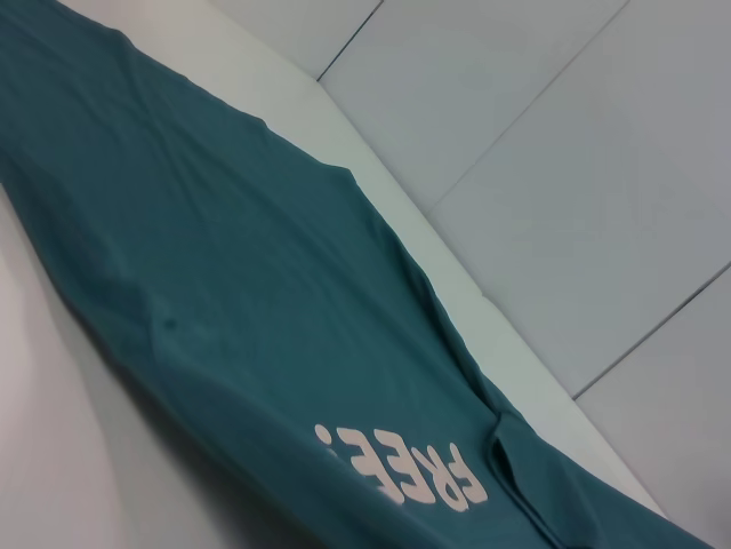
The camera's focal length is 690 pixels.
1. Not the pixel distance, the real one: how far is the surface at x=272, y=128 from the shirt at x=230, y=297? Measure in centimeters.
~45.1 centimeters
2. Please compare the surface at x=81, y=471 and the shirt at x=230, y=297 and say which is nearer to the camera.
The surface at x=81, y=471
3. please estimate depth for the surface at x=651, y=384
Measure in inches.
~35.5 inches
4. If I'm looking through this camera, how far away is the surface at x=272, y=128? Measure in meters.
~0.851 meters
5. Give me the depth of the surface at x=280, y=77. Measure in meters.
~1.130 meters
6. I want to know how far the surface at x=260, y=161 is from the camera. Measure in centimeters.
~70.5 centimeters
